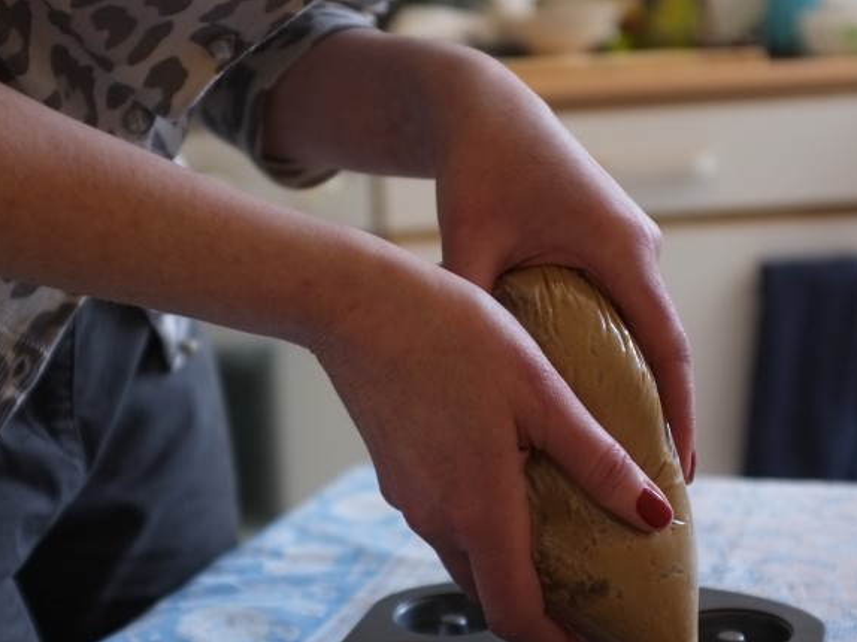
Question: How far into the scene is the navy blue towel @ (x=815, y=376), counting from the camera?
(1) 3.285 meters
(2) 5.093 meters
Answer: (1)

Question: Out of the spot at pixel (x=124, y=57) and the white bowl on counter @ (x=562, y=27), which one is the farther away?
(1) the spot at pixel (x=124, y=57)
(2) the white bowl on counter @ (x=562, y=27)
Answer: (2)

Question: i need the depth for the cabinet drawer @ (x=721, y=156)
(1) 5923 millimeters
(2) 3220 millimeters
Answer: (2)

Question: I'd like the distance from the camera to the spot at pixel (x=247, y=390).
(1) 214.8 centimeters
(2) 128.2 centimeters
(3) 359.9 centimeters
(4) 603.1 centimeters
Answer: (3)

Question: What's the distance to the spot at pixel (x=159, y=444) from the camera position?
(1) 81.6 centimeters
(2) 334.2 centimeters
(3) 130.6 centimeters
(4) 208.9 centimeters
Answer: (4)

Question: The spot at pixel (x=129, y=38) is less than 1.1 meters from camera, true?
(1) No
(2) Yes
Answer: (1)

